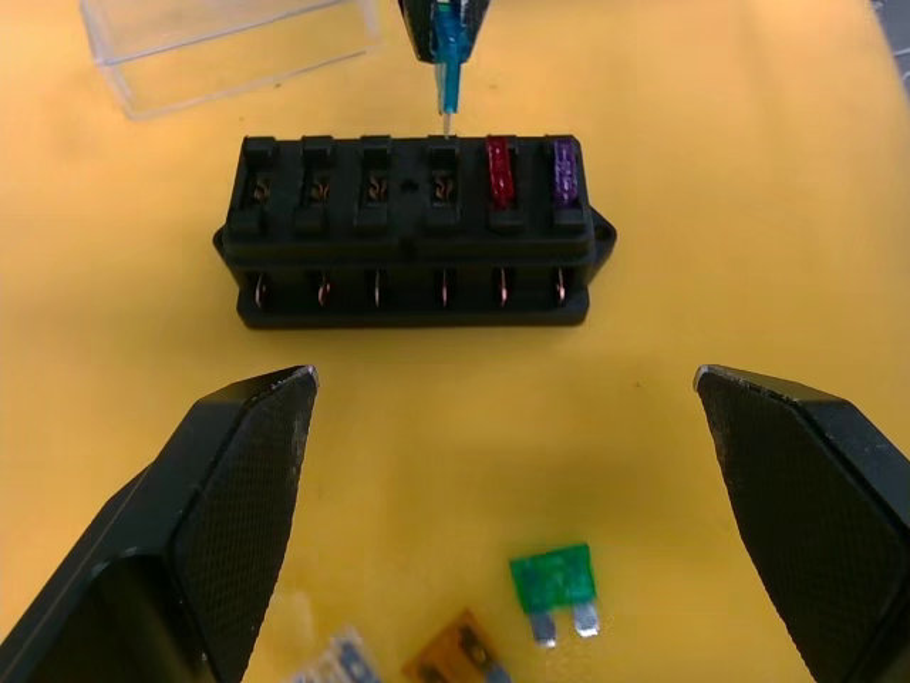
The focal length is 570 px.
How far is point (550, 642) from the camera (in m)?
0.118
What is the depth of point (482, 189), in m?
0.138
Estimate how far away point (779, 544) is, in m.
0.077
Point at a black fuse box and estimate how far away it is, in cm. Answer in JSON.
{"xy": [367, 231], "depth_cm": 13.2}
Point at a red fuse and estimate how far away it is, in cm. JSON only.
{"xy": [498, 145], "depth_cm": 14.0}
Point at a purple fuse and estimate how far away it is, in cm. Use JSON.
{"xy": [566, 170], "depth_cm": 13.7}
